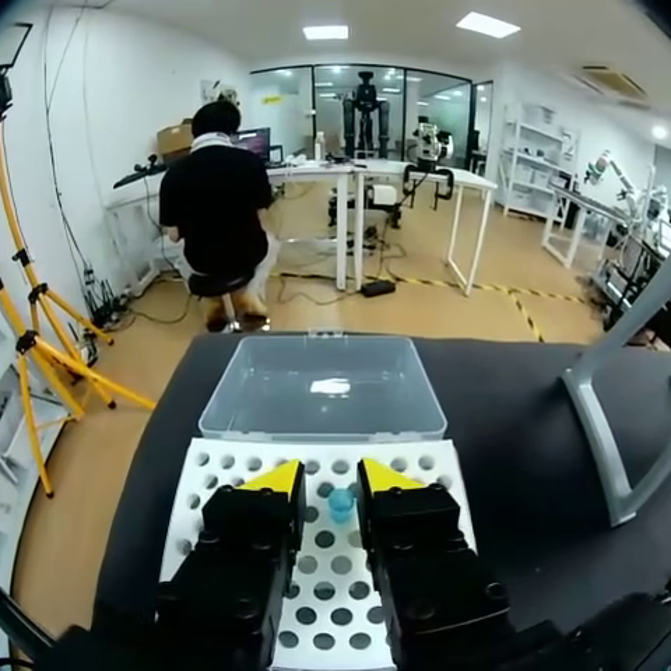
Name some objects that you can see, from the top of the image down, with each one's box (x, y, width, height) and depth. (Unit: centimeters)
black humanoid robot: [342, 71, 47, 87], 194.2 cm
cardboard box: [157, 119, 36, 38], 183.9 cm
computer monitor: [233, 127, 37, 35], 138.1 cm
white desk: [352, 159, 144, 136], 127.3 cm
white desk: [268, 161, 86, 130], 124.7 cm
clear plastic container: [200, 334, 246, 109], 22.8 cm

